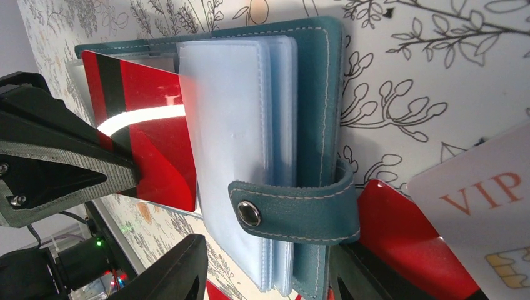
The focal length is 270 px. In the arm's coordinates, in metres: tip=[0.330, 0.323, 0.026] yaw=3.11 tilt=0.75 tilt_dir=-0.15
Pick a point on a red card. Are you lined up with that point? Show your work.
Red card: at (131, 87)
Spot straight below the gripper: (278, 243)
Offset right in the picture ≈ -0.076 m
Offset up in the picture ≈ 0.053 m
Picture right, in the arm's axes = (cos(yaw), sin(yaw)) = (cos(3.11), sin(3.11)) = (-1.000, 0.032)
Picture up, in the arm's axes = (-sin(yaw), cos(yaw)) = (-0.032, -1.000)
Move = offset right * picture right + offset up * picture up = -0.076 * (-1.000, 0.032) + 0.053 * (-0.032, -1.000) = (0.074, -0.055) m
Goal = tip + move = (0.330, 0.323) + (0.074, -0.055) = (0.404, 0.268) m
Distance to move = sqrt(0.074^2 + (-0.055)^2) = 0.092 m
Lined up (within 0.02 m)? 0.092 >= 0.02, so no
